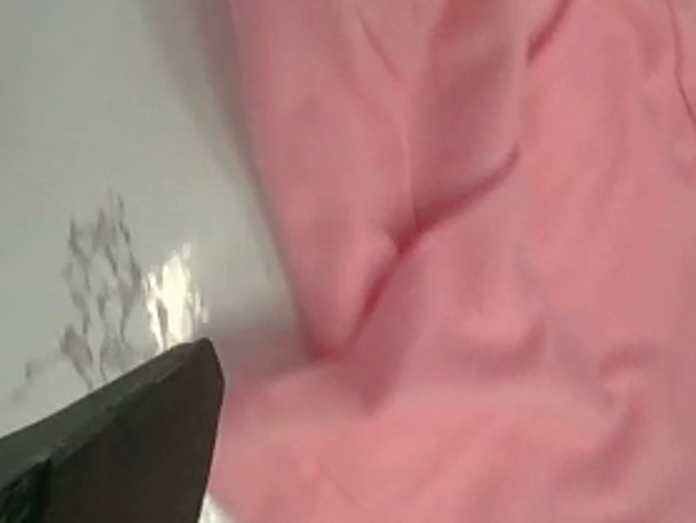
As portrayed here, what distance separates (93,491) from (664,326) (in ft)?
0.70

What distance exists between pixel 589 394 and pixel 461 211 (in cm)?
8.2

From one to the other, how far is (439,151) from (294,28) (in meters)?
0.04

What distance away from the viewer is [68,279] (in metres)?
0.21

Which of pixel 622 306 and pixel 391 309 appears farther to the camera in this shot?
pixel 622 306

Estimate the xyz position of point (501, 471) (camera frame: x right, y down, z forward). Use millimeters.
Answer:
(42, 58, 267)

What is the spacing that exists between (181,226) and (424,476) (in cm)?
9.3

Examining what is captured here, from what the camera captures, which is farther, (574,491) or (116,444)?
(574,491)

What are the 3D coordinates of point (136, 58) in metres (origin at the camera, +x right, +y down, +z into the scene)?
(-0.042, -0.041, 0.203)

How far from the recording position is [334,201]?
22.3 centimetres

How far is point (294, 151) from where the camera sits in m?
0.21

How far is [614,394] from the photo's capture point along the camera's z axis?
28.2 centimetres

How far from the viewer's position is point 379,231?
224 mm

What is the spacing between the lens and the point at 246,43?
0.661 ft

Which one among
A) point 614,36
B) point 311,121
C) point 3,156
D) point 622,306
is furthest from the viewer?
point 622,306

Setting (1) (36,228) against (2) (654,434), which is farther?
(2) (654,434)

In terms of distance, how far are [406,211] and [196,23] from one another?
0.201 feet

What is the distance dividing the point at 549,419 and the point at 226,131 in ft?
0.40

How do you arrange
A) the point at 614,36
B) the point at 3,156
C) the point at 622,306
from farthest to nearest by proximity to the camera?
the point at 622,306 → the point at 614,36 → the point at 3,156

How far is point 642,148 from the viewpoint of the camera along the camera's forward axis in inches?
10.36

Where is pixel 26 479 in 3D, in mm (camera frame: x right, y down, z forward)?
(-29, 20, 96)

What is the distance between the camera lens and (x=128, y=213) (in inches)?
8.22

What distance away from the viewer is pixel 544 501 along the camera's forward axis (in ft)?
0.91
